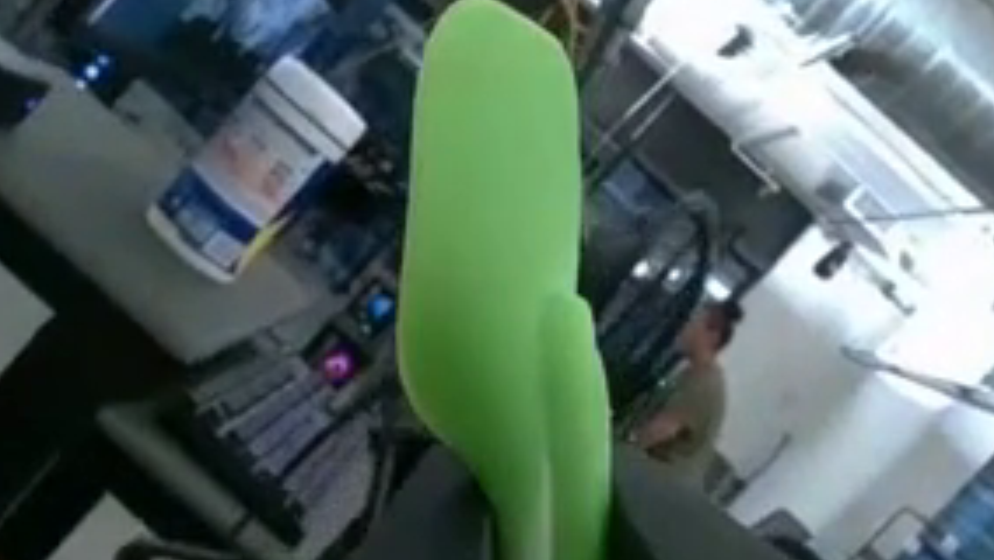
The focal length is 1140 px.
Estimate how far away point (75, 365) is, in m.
0.881
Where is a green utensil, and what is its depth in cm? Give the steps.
Pixel: (498, 327)
Edges: (403, 370), (591, 351)
Span in the image = sqrt((591 - 403)^2 + (370 - 351)^2) = 189 px
Actual span: about 1.6 cm
Depth = focal length * actual span / span in the image = 1140 * 1.6 / 189 = 9.7 cm
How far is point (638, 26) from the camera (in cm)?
455.7
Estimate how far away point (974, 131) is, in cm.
414.9
